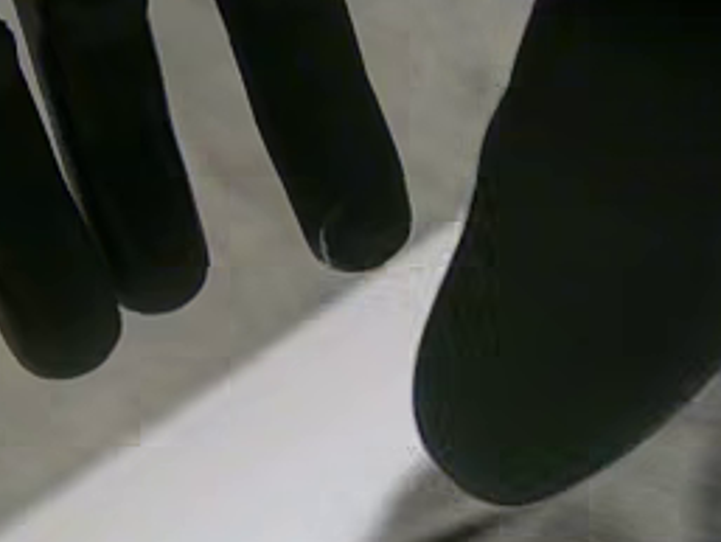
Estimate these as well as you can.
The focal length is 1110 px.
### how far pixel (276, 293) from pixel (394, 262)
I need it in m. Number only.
0.088

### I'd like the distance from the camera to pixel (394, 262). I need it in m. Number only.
0.753

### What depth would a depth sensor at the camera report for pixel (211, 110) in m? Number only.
0.691

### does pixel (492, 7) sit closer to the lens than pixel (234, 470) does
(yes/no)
no

